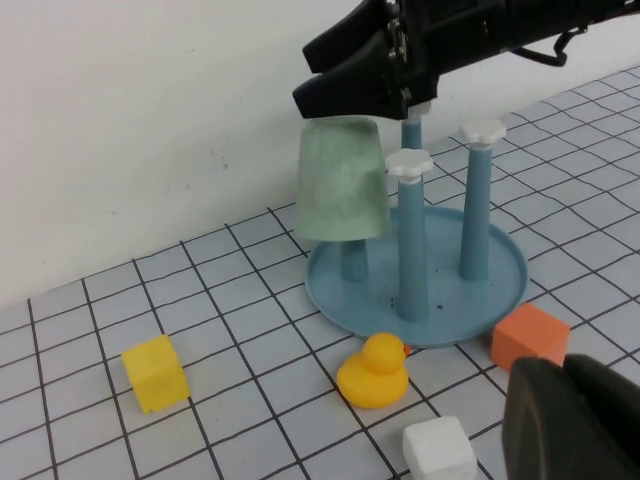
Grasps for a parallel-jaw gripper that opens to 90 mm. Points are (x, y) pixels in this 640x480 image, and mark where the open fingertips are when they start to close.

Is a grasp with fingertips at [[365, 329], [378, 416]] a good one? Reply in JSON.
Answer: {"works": false, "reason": "slips"}

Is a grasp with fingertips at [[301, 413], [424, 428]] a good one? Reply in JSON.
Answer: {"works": false, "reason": "misses"}

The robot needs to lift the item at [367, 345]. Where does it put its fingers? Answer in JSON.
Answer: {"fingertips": [[323, 367], [420, 390]]}

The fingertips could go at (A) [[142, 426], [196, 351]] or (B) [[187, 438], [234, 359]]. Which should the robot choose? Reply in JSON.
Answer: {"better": "A", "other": "misses"}

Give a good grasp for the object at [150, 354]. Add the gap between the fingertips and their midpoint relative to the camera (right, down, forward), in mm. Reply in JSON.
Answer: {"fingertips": [[121, 401], [196, 368]], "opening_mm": 59, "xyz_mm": [-122, 106, 462]}

